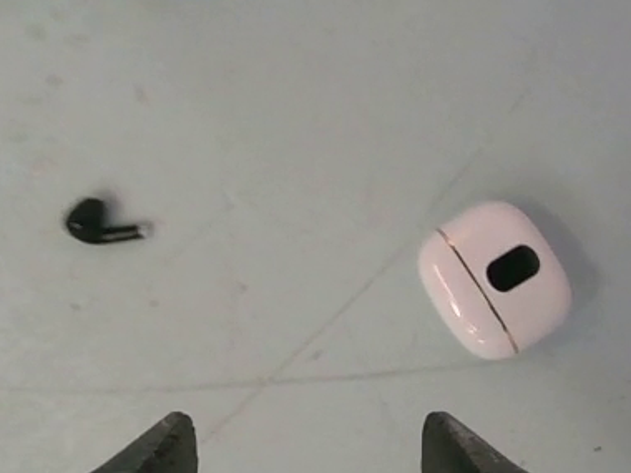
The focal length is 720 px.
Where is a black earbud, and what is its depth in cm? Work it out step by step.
Location: (83, 223)
Endpoints: (70, 210), (131, 240)
Size in pixels = √((131 − 70)² + (240 − 210)²) = 68 px
Real size ≈ 2.7 cm
Distance = focal length × real size / size in pixels = 720 × 2.7 / 68 = 28.6 cm
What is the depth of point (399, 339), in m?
0.278
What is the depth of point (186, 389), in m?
0.287
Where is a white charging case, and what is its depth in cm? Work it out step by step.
Location: (490, 269)
Endpoints: (455, 219), (534, 342)
Size in pixels = √((534 − 455)² + (342 − 219)²) = 146 px
Real size ≈ 5.2 cm
Distance = focal length × real size / size in pixels = 720 × 5.2 / 146 = 25.6 cm
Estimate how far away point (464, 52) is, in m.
0.275
